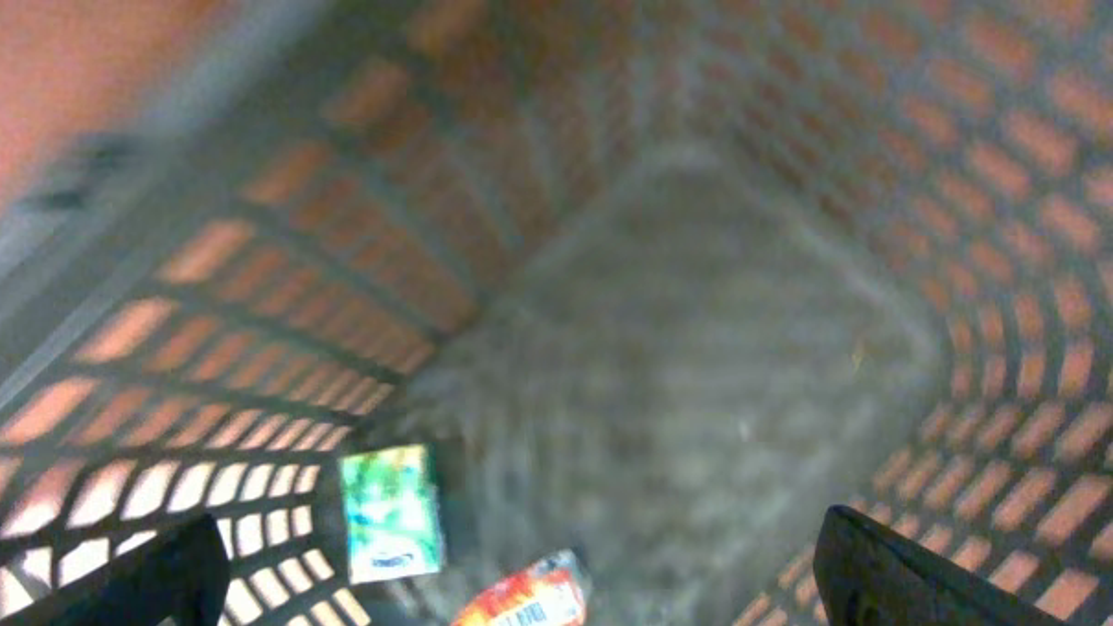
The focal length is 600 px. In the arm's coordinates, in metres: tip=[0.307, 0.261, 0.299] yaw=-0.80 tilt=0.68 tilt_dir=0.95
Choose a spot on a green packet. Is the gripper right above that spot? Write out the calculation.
Green packet: at (387, 479)
Where the gripper would land: (589, 487)
Offset right in the picture ≈ -0.115 m
Offset up in the picture ≈ 0.003 m
Picture right, in the arm's axes = (cos(yaw), sin(yaw)) = (cos(-0.80), sin(-0.80)) = (0.697, -0.717)
Picture up, in the arm's axes = (-sin(yaw), cos(yaw)) = (0.717, 0.697)
Move = offset right × picture right + offset up × picture up = -0.115 × (0.697, -0.717) + 0.003 × (0.717, 0.697) = (-0.078, 0.085) m
New position = tip + move = (0.307, 0.261) + (-0.078, 0.085) = (0.229, 0.346) m
Distance to move = √((-0.078)² + 0.085²) = 0.115 m
Lined up (within 0.02 m)? 0.115 ≥ 0.02, so no
